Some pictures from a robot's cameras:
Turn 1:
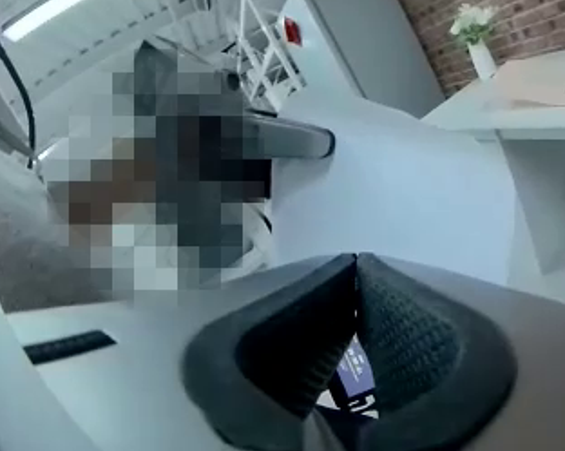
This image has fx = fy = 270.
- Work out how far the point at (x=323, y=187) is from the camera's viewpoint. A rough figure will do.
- 0.23m or so.
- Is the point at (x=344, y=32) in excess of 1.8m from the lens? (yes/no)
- No
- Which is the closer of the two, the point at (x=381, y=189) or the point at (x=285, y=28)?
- The point at (x=381, y=189) is nearer.
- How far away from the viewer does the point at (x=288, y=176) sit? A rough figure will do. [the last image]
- Somewhere near 0.24m.
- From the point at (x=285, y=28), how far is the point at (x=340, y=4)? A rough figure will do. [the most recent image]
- 0.35m
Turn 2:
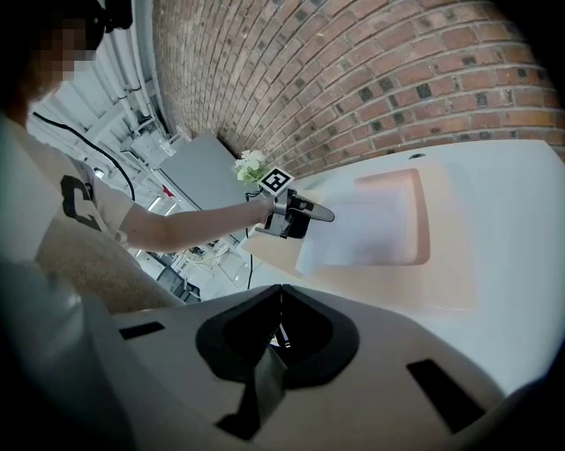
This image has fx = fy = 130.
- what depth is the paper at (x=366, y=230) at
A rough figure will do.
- Around 0.26m.
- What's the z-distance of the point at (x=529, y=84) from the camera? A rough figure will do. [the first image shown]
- Depth: 0.46m.
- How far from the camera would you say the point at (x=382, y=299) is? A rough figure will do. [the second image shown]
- I'd say 0.13m.
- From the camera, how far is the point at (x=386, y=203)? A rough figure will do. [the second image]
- 0.27m, roughly.
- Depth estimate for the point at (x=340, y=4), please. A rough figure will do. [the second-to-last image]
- 1.00m or so.
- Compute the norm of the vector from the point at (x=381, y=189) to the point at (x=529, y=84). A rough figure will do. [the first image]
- Around 0.70m.
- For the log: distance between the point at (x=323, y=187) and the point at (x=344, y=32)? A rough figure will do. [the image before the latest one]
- That's roughly 1.22m.
